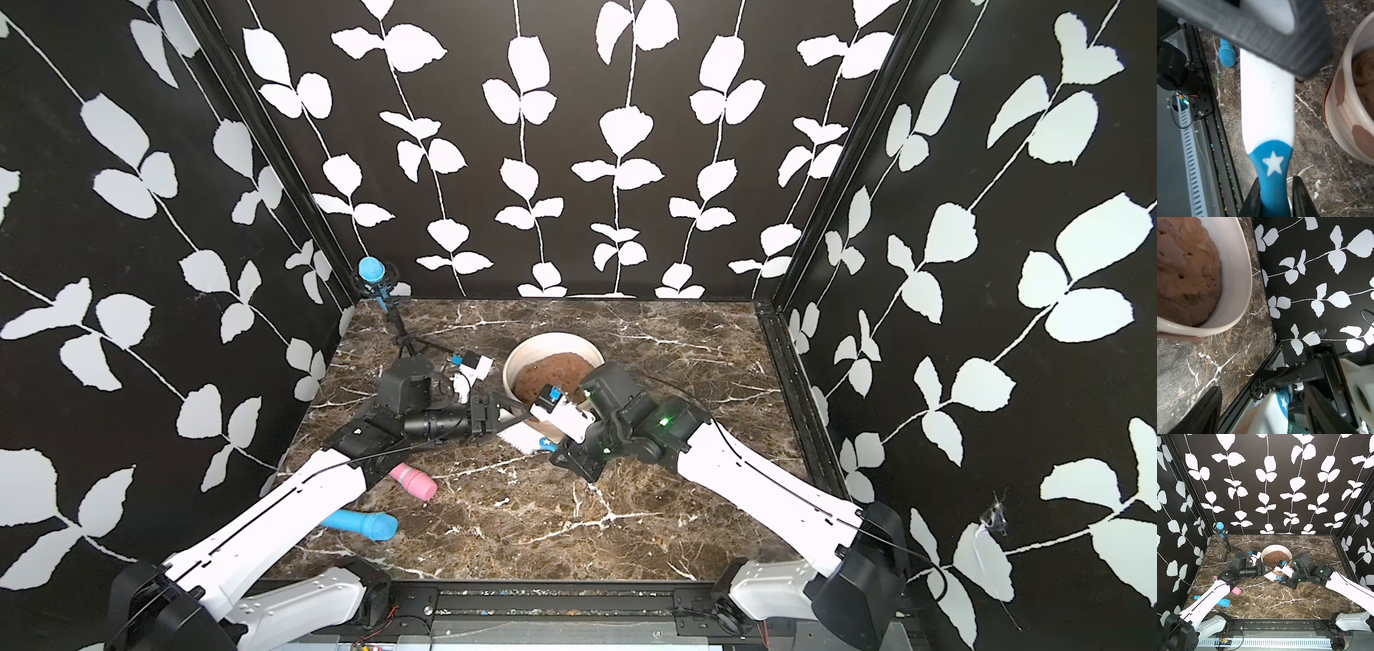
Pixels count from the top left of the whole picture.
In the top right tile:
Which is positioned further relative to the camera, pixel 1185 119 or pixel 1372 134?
pixel 1185 119

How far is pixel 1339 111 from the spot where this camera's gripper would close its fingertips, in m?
0.114

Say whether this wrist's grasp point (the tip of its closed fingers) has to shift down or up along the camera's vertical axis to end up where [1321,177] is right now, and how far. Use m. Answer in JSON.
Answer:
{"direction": "down", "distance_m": 0.087}

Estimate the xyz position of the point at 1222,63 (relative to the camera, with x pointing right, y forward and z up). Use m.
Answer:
(-0.127, 0.388, 0.126)

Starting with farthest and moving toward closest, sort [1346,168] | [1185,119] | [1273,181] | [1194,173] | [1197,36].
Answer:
[1197,36], [1185,119], [1194,173], [1346,168], [1273,181]

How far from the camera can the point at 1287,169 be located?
0.221ft

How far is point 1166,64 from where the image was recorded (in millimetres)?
284

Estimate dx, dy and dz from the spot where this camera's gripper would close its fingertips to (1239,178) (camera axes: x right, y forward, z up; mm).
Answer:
(-73, 209, -108)

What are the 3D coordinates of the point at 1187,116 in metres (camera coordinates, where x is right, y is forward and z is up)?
(-0.234, 0.396, -0.022)

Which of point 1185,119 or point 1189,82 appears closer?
point 1189,82

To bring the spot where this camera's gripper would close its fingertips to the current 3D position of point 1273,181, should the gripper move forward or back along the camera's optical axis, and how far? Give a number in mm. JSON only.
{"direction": "back", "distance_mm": 28}

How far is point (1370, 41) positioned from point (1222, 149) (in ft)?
1.260

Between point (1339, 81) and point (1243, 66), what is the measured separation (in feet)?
0.411

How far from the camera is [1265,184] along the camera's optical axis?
0.066 meters

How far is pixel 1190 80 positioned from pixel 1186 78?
0.013 m

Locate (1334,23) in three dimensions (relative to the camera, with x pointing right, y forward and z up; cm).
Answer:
(20.3, 34.5, 23.2)

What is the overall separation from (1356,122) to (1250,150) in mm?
120

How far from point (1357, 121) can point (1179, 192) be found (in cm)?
43.0

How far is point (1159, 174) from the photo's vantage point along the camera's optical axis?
0.369m

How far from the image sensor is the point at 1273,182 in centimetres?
6.6

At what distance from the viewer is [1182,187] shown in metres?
0.337

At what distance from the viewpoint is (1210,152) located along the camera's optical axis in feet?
1.126

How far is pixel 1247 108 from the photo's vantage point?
0.069 metres

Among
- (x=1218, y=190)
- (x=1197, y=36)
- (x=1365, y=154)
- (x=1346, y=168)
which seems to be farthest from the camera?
(x=1197, y=36)

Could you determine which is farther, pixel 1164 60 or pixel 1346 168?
pixel 1164 60

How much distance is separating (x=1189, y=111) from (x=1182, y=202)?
22.5 cm

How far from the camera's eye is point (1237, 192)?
0.968 feet
